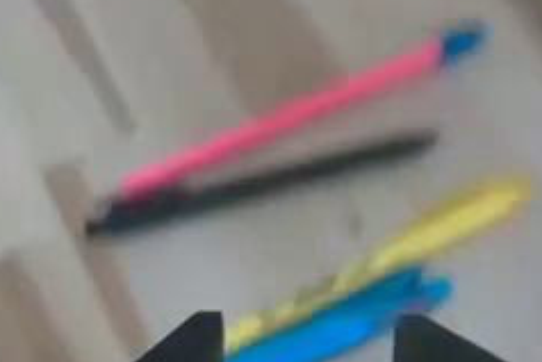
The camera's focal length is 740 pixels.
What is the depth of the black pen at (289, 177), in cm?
29.5
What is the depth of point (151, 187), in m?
0.29
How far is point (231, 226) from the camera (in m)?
0.29
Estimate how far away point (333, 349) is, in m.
0.26
